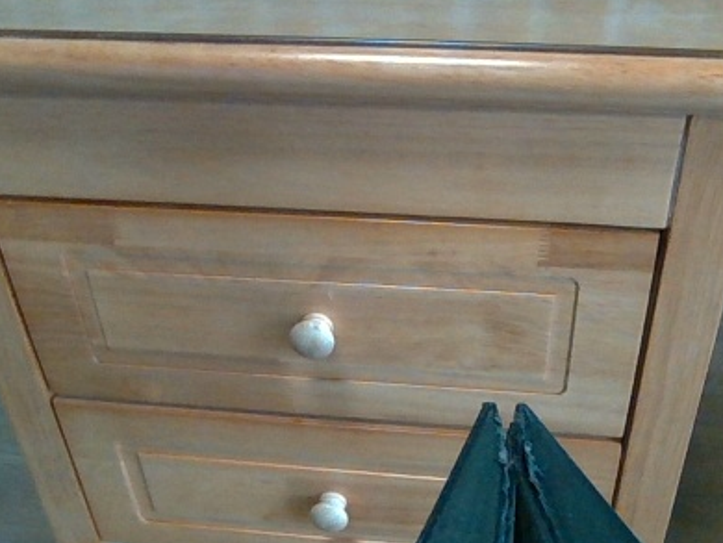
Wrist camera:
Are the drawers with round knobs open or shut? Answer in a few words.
They are shut

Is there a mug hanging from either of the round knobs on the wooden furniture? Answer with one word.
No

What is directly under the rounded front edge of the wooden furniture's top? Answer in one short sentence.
A plain wooden panel without a knob is directly under the rounded edge.

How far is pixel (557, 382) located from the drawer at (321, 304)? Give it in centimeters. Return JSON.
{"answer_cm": 14.7}

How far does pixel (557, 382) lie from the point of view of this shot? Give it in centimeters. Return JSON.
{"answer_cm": 43.4}

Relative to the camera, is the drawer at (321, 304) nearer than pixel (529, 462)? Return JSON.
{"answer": false}

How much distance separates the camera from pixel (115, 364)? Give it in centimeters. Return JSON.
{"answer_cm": 48.7}

